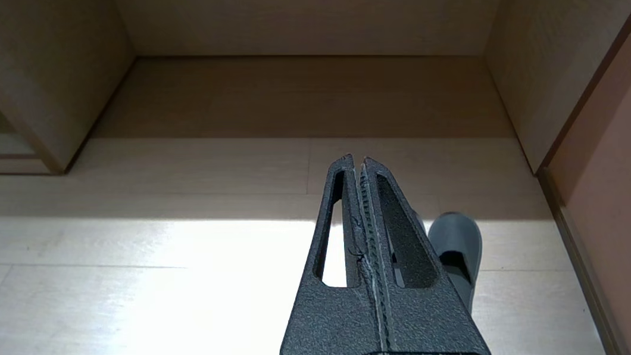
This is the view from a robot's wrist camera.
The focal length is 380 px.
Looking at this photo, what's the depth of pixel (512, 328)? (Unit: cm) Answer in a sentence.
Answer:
The estimated depth of pixel (512, 328) from the camera is 69.2cm.
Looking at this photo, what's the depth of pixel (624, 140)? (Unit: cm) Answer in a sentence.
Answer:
The estimated depth of pixel (624, 140) from the camera is 63.9cm.
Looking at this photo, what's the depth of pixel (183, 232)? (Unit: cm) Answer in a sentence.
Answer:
The estimated depth of pixel (183, 232) from the camera is 86.6cm.
